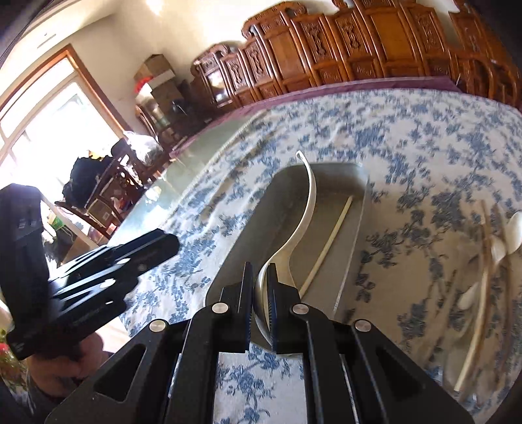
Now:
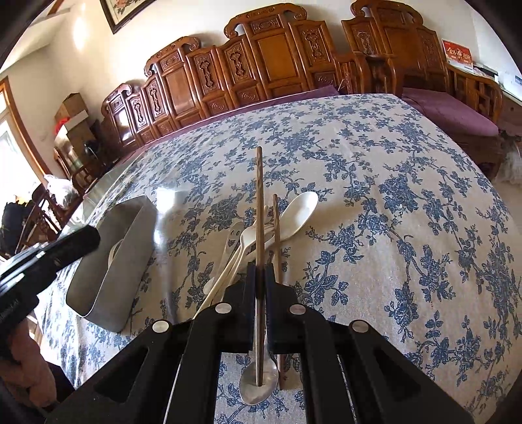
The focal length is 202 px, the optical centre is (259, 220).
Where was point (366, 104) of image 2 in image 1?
[506, 117]
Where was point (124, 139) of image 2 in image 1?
[218, 99]
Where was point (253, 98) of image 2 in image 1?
[370, 74]
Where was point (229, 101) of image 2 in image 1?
[343, 73]
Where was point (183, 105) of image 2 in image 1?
[291, 70]
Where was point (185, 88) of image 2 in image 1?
[292, 53]
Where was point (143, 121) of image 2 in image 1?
[242, 83]
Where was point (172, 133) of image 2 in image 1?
[277, 97]
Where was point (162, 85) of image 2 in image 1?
[264, 47]
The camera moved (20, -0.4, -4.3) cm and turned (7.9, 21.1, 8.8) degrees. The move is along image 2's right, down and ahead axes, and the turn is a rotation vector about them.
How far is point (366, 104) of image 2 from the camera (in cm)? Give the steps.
Match in image 1: (506, 117)
Lens distortion: too large to triangulate
Depth ≈ 40.5 cm
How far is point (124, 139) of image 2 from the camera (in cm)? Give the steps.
Match in image 1: (218, 99)
Lens distortion: too large to triangulate
Depth ≈ 145.8 cm
